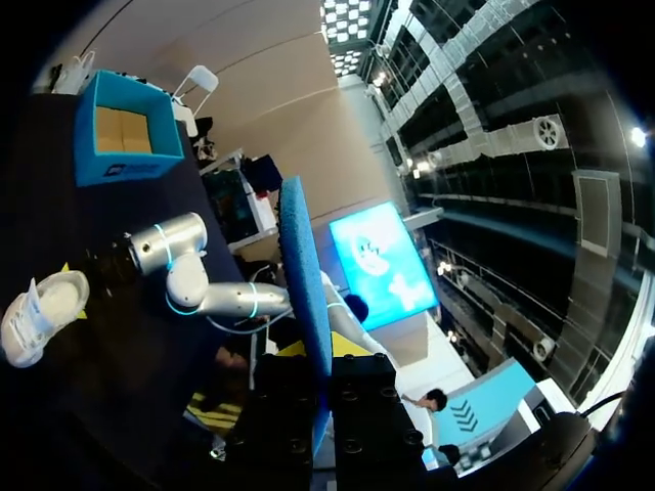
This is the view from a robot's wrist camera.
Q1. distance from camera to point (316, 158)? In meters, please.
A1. 2.17 metres

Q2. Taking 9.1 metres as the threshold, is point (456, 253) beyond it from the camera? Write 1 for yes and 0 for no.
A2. 0

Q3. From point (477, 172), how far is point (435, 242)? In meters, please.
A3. 2.82 metres

